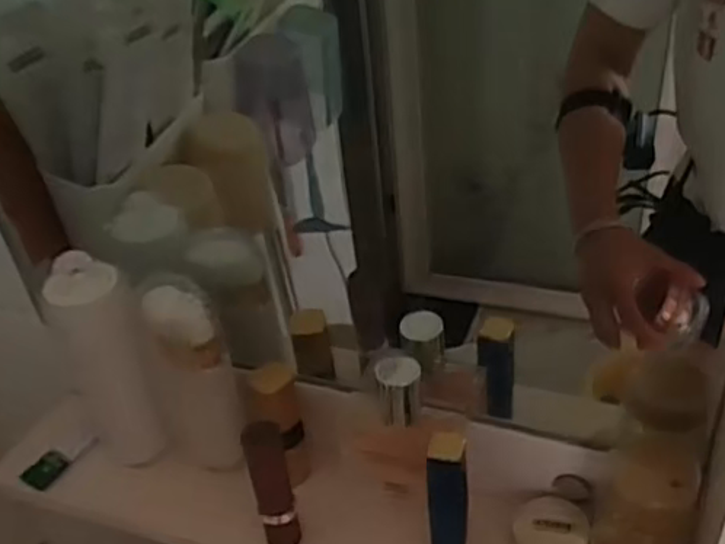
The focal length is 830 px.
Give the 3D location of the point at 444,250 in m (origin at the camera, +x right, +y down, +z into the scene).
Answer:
(0.209, -0.053, 2.097)

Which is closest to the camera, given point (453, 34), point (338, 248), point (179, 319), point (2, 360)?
point (179, 319)

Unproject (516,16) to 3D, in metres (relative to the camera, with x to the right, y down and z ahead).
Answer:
(0.334, -0.554, 1.806)

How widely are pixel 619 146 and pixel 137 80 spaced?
0.473 m

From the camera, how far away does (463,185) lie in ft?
6.602

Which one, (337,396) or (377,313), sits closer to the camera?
(337,396)

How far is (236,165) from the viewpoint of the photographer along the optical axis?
0.691m

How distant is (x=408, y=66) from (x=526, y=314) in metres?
0.758

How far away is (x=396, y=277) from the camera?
2145mm

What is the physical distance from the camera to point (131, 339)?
456 mm

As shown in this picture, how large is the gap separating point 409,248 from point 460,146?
300mm

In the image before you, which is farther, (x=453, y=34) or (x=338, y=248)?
(x=453, y=34)

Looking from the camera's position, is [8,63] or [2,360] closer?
[8,63]

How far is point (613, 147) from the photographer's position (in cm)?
83.4

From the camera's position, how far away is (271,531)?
445mm

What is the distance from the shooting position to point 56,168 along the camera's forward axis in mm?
646

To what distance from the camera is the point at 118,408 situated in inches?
19.40

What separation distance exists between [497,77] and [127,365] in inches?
61.31

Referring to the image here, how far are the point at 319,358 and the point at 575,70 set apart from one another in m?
0.527

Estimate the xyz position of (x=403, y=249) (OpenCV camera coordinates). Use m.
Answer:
(0.107, -0.057, 2.114)

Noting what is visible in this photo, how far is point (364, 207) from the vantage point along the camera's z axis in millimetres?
2056

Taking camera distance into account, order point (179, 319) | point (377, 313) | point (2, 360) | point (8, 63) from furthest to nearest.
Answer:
point (377, 313) > point (2, 360) > point (8, 63) > point (179, 319)

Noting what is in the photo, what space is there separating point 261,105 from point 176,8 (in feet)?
0.688
